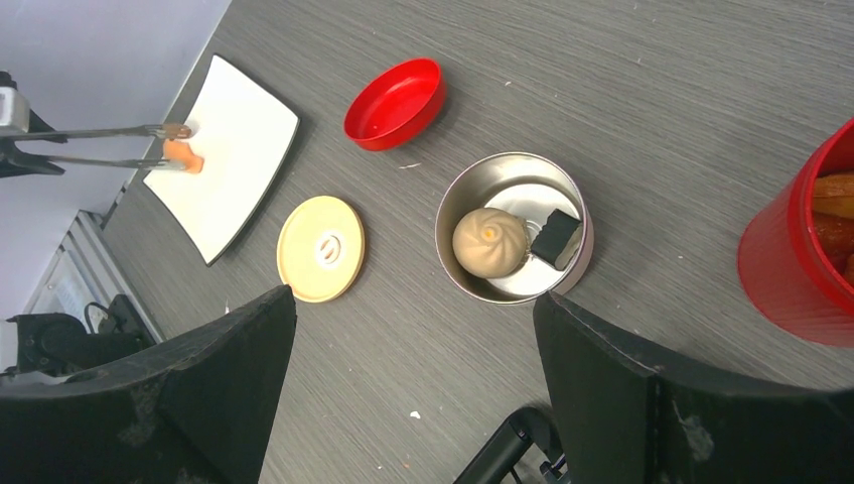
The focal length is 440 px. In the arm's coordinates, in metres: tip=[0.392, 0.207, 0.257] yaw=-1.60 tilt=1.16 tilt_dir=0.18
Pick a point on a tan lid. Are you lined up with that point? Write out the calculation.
Tan lid: pixel (321, 237)
Spot straight below the gripper: (542, 331)
Gap right in the image ≈ -0.226 m
Gap up in the image ≈ 0.105 m
Image right, in the arm's axes = (cos(yaw), sin(yaw)) = (cos(-1.60), sin(-1.60)) = (-0.029, -1.000)
Image up, in the arm's axes = (-sin(yaw), cos(yaw)) = (1.000, -0.029)
Move = gap right × image right + gap up × image up = -0.226 × (-0.029, -1.000) + 0.105 × (1.000, -0.029) = (0.112, 0.223) m
Target = tip + move = (0.392, 0.207) + (0.112, 0.223) = (0.504, 0.430) m
Length of the move = √(0.112² + 0.223²) = 0.250 m
Lined up (within 0.02 m)? 0.250 ≥ 0.02, so no
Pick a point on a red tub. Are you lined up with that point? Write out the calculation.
Red tub: pixel (799, 291)
Spot straight below the gripper: (542, 331)
Gap right in the image ≈ 0.143 m
Gap up in the image ≈ 0.011 m
Image right, in the arm's axes = (cos(yaw), sin(yaw)) = (cos(-1.60), sin(-1.60)) = (-0.029, -1.000)
Image up, in the arm's axes = (-sin(yaw), cos(yaw)) = (1.000, -0.029)
Move = gap right × image right + gap up × image up = 0.143 × (-0.029, -1.000) + 0.011 × (1.000, -0.029) = (0.007, -0.143) m
Target = tip + move = (0.392, 0.207) + (0.007, -0.143) = (0.399, 0.064) m
Length of the move = √(0.007² + (-0.143)²) = 0.143 m
Lined up (within 0.02 m)? 0.143 ≥ 0.02, so no
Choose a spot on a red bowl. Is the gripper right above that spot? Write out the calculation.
Red bowl: pixel (396, 108)
Spot straight below the gripper: (542, 331)
Gap right in the image ≈ -0.134 m
Gap up in the image ≈ 0.234 m
Image right, in the arm's axes = (cos(yaw), sin(yaw)) = (cos(-1.60), sin(-1.60)) = (-0.029, -1.000)
Image up, in the arm's axes = (-sin(yaw), cos(yaw)) = (1.000, -0.029)
Move = gap right × image right + gap up × image up = -0.134 × (-0.029, -1.000) + 0.234 × (1.000, -0.029) = (0.238, 0.127) m
Target = tip + move = (0.392, 0.207) + (0.238, 0.127) = (0.630, 0.334) m
Length of the move = √(0.238² + 0.127²) = 0.270 m
Lined up (within 0.02 m)? 0.270 ≥ 0.02, so no
